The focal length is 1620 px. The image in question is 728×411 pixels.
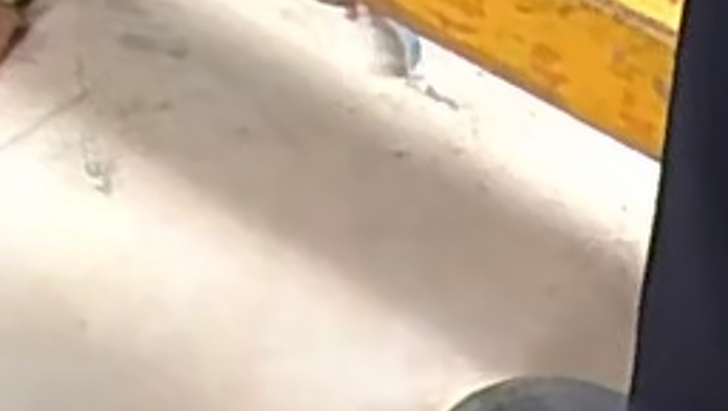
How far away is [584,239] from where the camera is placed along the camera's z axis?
0.75 m

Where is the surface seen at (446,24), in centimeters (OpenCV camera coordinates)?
(3.4, -7.5, 67.5)

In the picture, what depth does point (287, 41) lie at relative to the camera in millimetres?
817

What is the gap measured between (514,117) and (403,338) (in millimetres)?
129

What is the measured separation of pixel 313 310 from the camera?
715 mm

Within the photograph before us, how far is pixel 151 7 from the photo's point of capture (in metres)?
0.83

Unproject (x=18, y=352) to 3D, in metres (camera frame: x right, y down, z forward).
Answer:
(-0.151, 0.064, 0.700)

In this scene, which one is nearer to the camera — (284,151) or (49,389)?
(49,389)

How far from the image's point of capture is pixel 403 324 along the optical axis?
71.3 cm

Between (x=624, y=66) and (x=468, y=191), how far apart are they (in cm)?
15.2

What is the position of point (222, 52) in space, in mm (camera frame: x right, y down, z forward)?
(-71, -77, 814)

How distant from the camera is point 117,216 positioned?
2.430 feet

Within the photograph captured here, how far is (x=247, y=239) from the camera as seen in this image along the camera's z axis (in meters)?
0.73

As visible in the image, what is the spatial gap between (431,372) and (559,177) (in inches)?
4.88

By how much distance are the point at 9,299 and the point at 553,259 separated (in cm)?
24.6

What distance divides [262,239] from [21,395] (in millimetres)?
130

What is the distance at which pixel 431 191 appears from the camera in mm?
763

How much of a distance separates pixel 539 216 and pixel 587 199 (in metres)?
0.02

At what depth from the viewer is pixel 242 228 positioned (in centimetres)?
73.9
